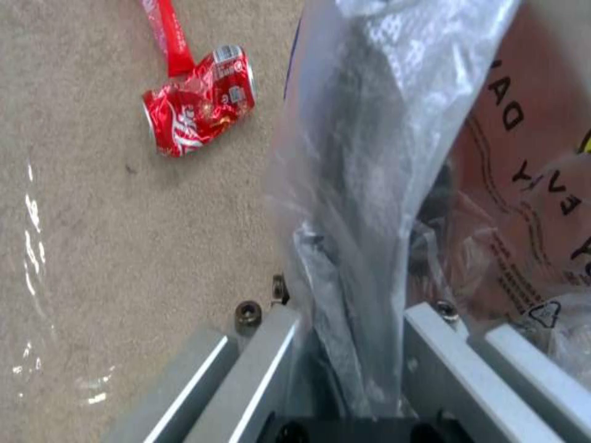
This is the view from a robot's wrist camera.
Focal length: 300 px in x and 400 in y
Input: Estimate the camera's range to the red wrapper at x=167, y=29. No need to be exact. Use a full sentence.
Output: The depth of the red wrapper at x=167, y=29 is 349 mm.
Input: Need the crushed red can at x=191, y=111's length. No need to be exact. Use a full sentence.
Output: At full length, the crushed red can at x=191, y=111 measures close to 129 mm.
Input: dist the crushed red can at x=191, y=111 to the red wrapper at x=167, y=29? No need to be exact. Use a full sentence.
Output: A straight line from the crushed red can at x=191, y=111 to the red wrapper at x=167, y=29 would be 76 mm long.
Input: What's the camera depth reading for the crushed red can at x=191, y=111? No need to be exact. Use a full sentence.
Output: Measured from the camera, the crushed red can at x=191, y=111 is 354 mm away.
